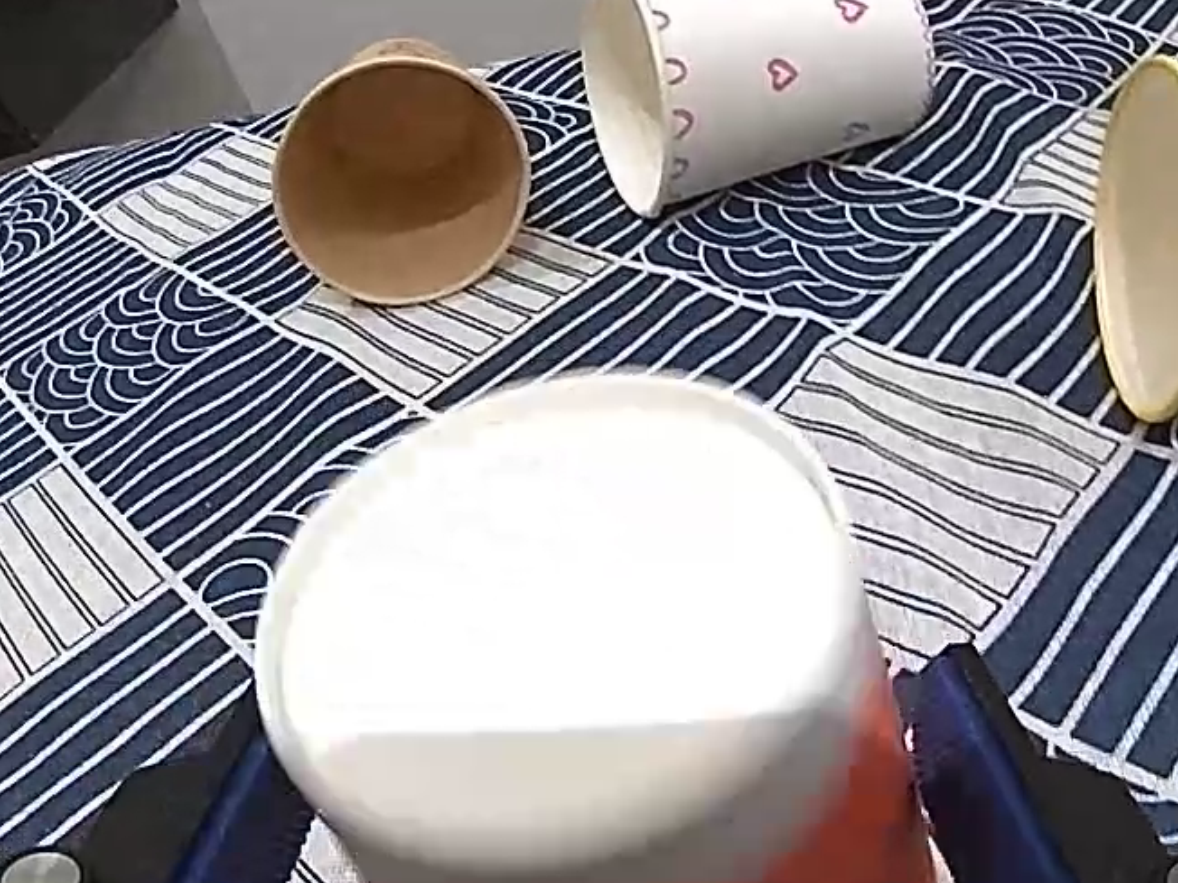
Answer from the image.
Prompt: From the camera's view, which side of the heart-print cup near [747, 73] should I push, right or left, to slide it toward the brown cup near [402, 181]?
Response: right

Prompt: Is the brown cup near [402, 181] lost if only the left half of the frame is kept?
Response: no

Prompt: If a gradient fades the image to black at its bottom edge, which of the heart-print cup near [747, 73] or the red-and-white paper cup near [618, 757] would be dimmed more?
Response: the red-and-white paper cup

